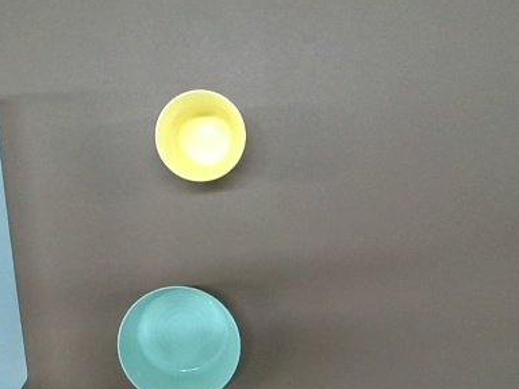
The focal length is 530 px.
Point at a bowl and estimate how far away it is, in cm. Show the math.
Pixel: (177, 343)
Edges: (118, 345), (239, 345)
Size in the image = 239 − 118 = 121 px
Real size ≈ 12.4 cm
Distance from the camera = focal length × real size ÷ size in the image = 530 × 12.4 ÷ 121 = 54.3 cm
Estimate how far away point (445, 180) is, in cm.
53.0
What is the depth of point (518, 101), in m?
0.52
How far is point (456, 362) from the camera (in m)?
0.56
